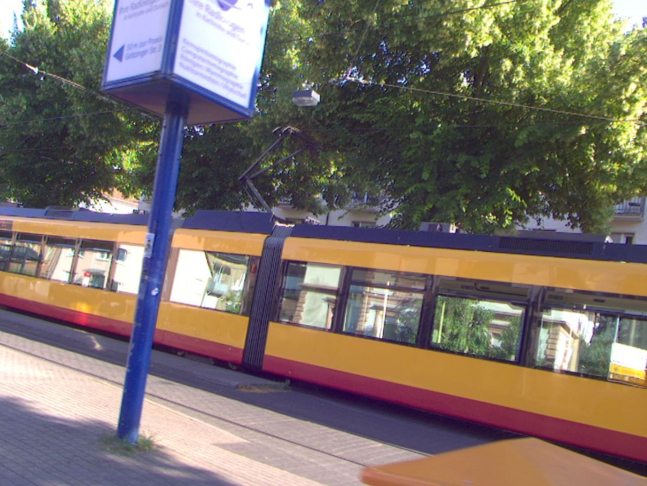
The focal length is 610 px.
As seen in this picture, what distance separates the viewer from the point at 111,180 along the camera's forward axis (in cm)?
2745

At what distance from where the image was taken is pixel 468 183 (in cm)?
1509

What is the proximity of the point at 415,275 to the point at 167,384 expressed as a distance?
4.69 m

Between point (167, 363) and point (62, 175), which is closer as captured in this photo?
point (167, 363)

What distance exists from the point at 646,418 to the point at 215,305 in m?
11.1

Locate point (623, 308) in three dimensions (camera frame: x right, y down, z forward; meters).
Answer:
(5.40, 1.13, 10.99)

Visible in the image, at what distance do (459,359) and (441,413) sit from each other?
929 mm

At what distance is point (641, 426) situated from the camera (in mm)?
8526

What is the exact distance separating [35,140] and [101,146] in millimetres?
5158

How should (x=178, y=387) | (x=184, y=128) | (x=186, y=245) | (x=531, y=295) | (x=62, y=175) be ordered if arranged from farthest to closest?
(x=62, y=175), (x=186, y=245), (x=531, y=295), (x=178, y=387), (x=184, y=128)

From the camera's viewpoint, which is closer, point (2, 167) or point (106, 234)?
point (106, 234)

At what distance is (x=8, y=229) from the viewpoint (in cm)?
1950

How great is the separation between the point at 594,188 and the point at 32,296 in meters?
15.8

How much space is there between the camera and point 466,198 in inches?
639

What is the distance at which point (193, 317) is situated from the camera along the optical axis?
13714 millimetres

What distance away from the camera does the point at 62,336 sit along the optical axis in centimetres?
1411

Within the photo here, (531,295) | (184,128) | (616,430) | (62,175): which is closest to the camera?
(184,128)

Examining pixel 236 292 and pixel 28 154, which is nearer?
pixel 236 292

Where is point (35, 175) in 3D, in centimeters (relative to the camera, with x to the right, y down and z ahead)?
(-1324, -296, 2834)

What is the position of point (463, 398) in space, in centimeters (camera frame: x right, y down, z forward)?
(232, 248, 995)

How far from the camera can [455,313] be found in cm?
1301

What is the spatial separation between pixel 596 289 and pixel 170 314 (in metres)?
9.19

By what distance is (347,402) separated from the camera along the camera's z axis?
38.8ft
